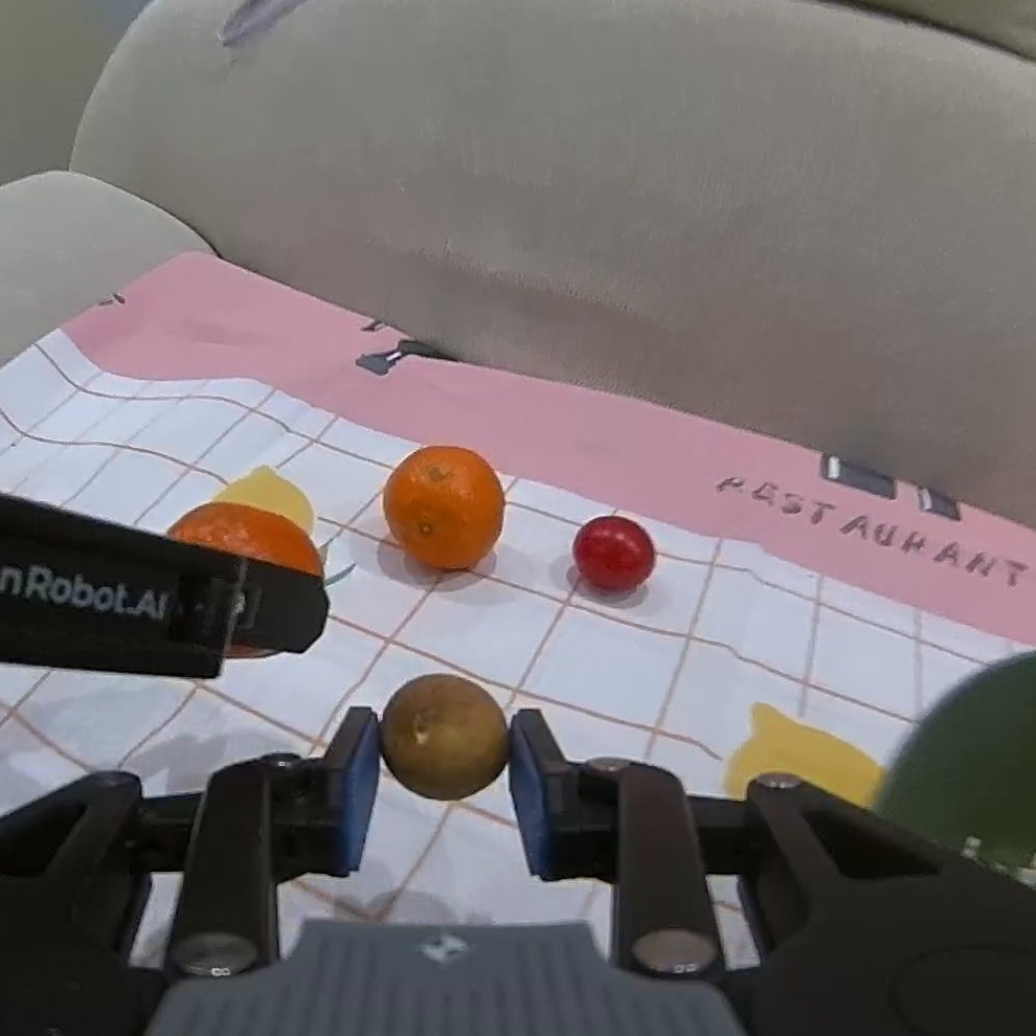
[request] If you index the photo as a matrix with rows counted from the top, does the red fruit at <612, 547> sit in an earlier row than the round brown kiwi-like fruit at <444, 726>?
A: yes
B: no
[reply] A
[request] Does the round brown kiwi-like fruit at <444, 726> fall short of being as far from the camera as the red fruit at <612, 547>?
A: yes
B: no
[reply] A
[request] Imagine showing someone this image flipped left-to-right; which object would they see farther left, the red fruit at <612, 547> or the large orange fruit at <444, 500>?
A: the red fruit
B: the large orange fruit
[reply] A
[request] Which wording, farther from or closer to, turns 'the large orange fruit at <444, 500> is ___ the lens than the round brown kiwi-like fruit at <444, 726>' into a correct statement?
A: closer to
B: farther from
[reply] B
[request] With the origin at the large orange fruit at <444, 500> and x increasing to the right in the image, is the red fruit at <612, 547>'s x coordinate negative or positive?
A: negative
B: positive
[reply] B
